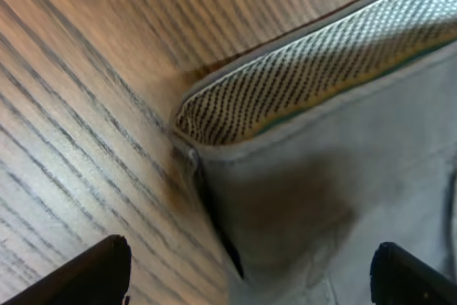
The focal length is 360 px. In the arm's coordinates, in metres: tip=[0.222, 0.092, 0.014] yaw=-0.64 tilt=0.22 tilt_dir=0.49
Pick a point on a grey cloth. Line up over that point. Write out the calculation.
Grey cloth: pixel (445, 161)
Going straight down, the gripper lands at: (246, 222)
Error right in the image ≈ 0.063 m
Error up in the image ≈ 0.019 m
Image right, in the arm's axes = (cos(yaw), sin(yaw)) = (cos(-0.64), sin(-0.64)) = (0.802, -0.597)
Image up, in the arm's axes = (-sin(yaw), cos(yaw)) = (0.597, 0.802)
Move = error right * image right + error up * image up = 0.063 * (0.802, -0.597) + 0.019 * (0.597, 0.802) = (0.062, -0.022) m
Target = tip + move = (0.222, 0.092) + (0.062, -0.022) = (0.284, 0.070) m
Length of the move = sqrt(0.062^2 + (-0.022)^2) = 0.066 m
Lined up before the move (within 0.02 m)? 0.066 >= 0.02, so no
